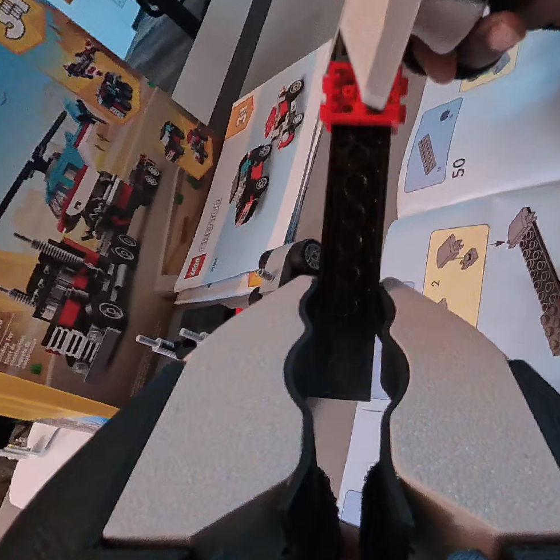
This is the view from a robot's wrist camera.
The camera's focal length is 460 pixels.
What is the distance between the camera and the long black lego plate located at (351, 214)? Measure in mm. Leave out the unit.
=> 123
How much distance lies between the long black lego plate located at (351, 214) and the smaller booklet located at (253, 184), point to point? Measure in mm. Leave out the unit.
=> 257
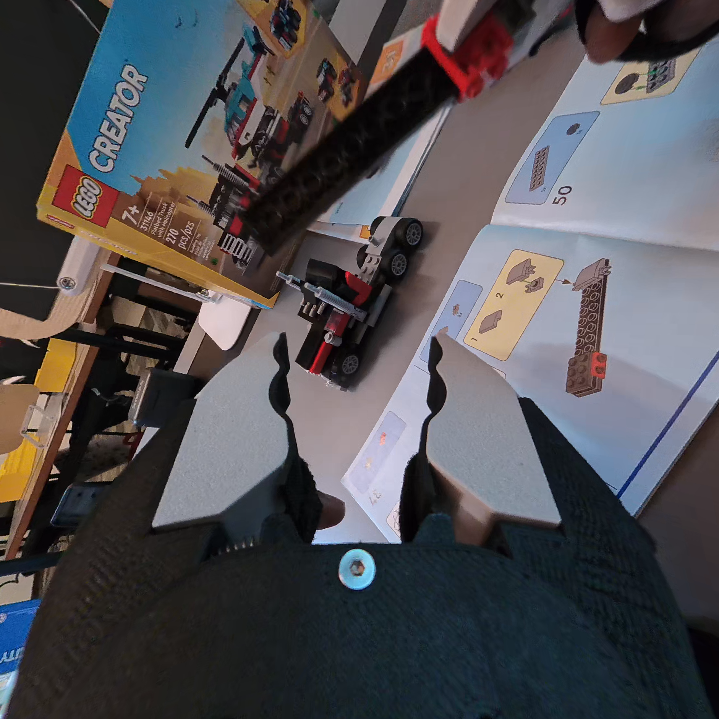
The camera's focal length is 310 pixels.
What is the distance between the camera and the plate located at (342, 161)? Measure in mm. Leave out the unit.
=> 91
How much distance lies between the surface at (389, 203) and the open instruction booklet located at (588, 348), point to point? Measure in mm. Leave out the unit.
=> 186
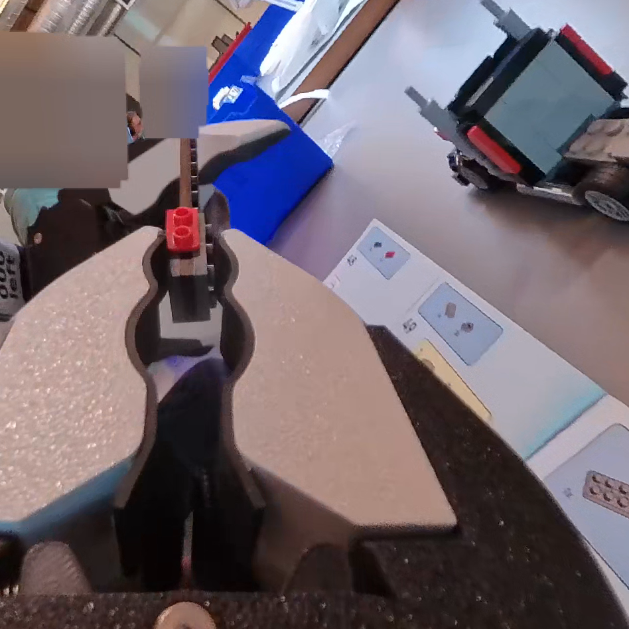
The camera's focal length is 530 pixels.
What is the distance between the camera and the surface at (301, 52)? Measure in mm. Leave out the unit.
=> 776
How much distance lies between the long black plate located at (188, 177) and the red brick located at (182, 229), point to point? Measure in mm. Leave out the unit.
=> 26
